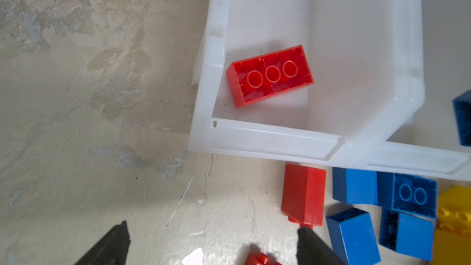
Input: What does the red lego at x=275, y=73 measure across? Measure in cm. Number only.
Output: 3.2
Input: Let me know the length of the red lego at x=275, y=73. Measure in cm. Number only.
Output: 6.8
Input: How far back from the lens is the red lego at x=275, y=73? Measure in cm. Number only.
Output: 17.3
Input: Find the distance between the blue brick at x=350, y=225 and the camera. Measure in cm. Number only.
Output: 17.8
